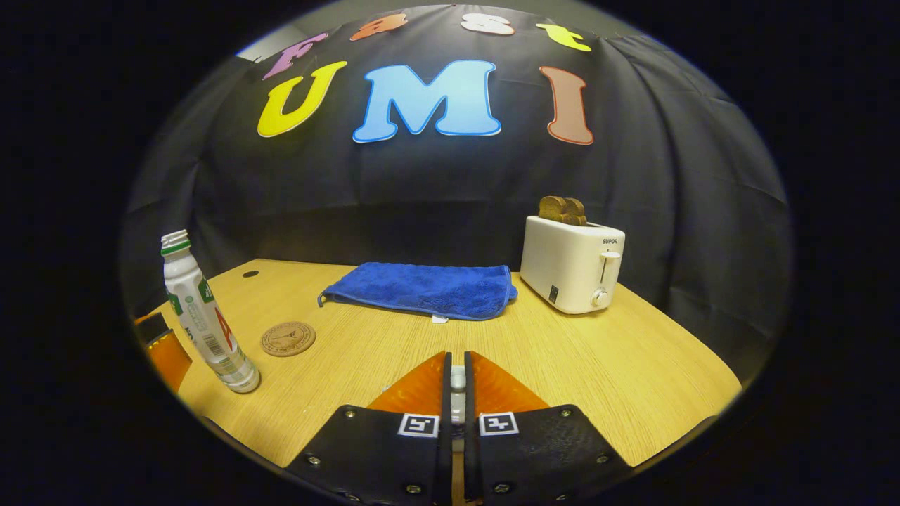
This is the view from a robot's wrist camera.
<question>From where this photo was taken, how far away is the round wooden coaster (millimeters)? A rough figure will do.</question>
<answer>240</answer>
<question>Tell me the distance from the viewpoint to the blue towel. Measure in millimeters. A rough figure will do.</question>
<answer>384</answer>
